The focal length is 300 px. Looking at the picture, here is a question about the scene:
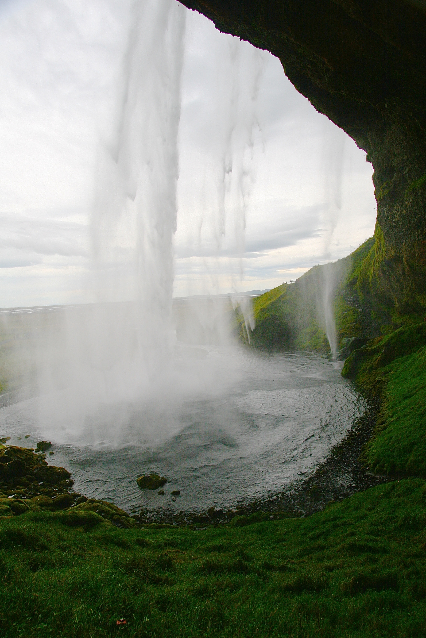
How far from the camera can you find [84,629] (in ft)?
15.3

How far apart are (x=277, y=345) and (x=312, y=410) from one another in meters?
27.1

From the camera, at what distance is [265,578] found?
734 cm

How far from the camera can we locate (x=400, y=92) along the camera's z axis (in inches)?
619

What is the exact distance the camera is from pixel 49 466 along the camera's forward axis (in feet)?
54.7

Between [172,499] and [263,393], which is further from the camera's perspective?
[263,393]

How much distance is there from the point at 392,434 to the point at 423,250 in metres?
15.5

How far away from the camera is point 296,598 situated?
6.20m

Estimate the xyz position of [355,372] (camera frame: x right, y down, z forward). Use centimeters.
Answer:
(1392, 521, 2912)

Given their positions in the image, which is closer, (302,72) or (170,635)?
(170,635)

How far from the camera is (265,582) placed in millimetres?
7148

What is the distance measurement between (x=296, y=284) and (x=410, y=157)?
3561 centimetres

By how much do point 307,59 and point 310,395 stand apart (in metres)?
23.6

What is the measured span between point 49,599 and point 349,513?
9.85 metres

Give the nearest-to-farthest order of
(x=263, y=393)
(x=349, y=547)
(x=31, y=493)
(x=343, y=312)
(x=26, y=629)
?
(x=26, y=629)
(x=349, y=547)
(x=31, y=493)
(x=263, y=393)
(x=343, y=312)

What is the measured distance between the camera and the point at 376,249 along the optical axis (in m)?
36.3

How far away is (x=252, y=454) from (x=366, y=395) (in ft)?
39.6

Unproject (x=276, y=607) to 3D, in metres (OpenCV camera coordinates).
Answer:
(1.27, 5.75, 5.93)

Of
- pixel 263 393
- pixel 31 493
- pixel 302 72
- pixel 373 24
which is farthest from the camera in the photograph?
pixel 263 393

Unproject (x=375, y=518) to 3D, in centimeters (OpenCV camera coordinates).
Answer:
(539, 659, 984)

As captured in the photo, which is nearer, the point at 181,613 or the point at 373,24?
the point at 181,613

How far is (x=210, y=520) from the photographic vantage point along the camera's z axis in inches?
480

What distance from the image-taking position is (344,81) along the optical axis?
54.3 ft
